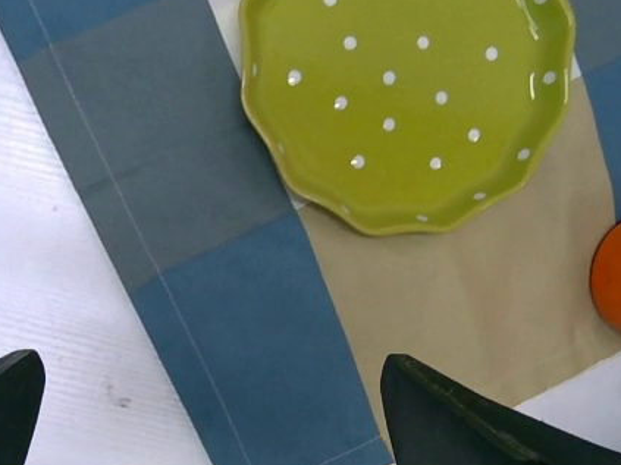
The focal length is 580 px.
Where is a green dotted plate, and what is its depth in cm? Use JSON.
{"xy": [407, 84], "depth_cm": 32.9}
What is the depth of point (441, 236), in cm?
34.9
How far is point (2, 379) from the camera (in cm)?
12.4
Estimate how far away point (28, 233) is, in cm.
32.1
